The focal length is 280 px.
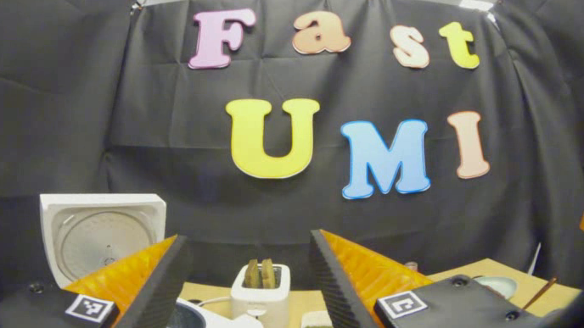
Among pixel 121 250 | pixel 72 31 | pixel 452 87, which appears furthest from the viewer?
pixel 452 87

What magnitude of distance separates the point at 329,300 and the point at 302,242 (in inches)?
32.39

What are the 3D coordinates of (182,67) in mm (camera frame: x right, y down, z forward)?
(-454, -450, 989)

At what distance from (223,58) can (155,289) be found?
108.0cm

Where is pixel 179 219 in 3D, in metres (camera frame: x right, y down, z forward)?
(-0.388, 0.237, 0.893)

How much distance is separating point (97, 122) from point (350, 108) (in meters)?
0.994

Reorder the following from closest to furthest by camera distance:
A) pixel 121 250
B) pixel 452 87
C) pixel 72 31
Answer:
pixel 121 250 < pixel 72 31 < pixel 452 87

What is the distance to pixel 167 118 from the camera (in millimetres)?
949

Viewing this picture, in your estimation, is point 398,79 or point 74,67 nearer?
point 74,67

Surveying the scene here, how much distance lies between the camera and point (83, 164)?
796 mm

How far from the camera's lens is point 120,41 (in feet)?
3.151

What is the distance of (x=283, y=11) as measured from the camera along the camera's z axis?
40.57 inches

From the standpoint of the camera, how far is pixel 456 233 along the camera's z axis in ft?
2.838

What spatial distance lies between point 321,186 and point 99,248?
70.7 centimetres

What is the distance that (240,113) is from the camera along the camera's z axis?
3.107ft

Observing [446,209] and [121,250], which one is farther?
[446,209]

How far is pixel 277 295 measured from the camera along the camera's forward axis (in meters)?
0.539

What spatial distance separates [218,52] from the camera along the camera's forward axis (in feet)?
3.282

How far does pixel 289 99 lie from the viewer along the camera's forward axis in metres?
0.966

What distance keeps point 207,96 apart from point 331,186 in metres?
0.596

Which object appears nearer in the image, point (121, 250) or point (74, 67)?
point (121, 250)

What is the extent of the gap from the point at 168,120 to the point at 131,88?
27.4 cm

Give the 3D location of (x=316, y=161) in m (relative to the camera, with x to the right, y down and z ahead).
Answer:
(0.084, -0.008, 0.936)
